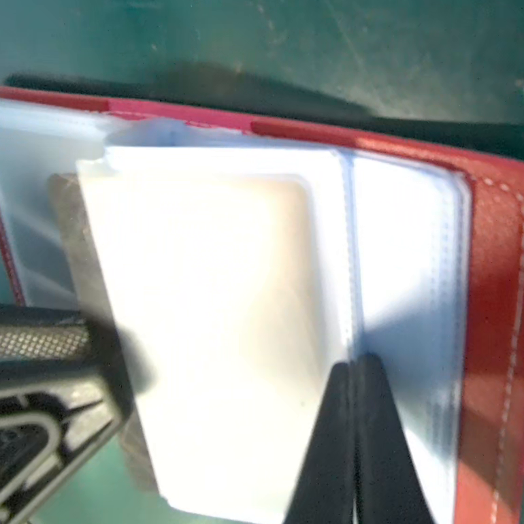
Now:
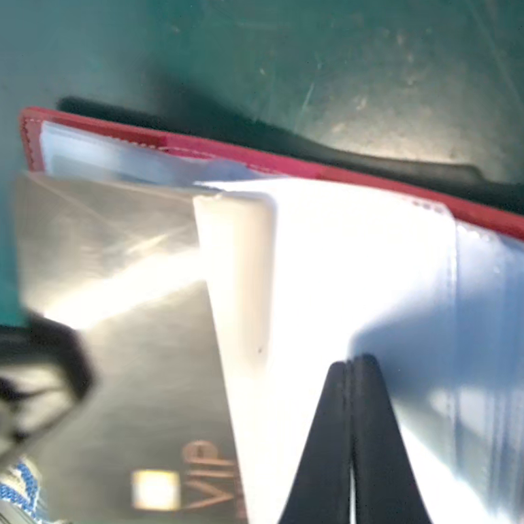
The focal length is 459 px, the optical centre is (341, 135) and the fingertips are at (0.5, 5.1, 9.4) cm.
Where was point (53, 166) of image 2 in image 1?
out of view
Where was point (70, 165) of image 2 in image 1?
[7, 134]
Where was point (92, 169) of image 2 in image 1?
[31, 136]
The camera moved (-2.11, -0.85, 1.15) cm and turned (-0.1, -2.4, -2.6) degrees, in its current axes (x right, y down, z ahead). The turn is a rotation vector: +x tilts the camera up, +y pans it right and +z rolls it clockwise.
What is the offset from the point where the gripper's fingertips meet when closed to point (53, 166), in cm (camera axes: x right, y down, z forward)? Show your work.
Match in image 1: out of view, so can't triangulate
Depth by eye ≈ 12.4 cm
Right of the camera = (x - centre x) · depth / focal length = (53 - 341) · 12.4 / 459 = -7.8 cm
Down from the camera = (y - centre y) · depth / focal length = (166 - 135) · 12.4 / 459 = 0.8 cm
From the fingertips = (right, down, depth) - fingertips = (-7.8, 0.8, 12.4) - (0.5, 5.1, 9.4) = (-8.3, -4.3, 3.0) cm
Is that point where the fingertips would close? no
